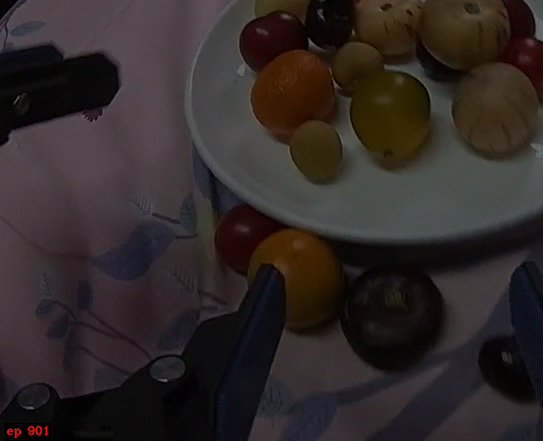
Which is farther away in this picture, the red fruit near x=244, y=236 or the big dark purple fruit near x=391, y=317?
Given the red fruit near x=244, y=236 and the big dark purple fruit near x=391, y=317, the farther one from the lens is the red fruit.

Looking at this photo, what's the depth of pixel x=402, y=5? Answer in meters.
The distance from the camera to pixel x=402, y=5 comes out to 0.251 m.

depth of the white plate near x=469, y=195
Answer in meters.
The z-distance from the camera to the white plate near x=469, y=195 is 0.208 m.

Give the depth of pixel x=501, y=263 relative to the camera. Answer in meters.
Pixel x=501, y=263 has a depth from the camera of 0.192 m.

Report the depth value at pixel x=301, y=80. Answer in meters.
The photo places pixel x=301, y=80 at a depth of 0.234 m.

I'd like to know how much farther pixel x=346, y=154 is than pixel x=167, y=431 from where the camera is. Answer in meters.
Taking pixel x=167, y=431 as the reference, pixel x=346, y=154 is farther away by 0.170 m.

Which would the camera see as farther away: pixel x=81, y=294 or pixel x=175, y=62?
Of the pair pixel x=81, y=294 and pixel x=175, y=62, the one farther out is pixel x=175, y=62.

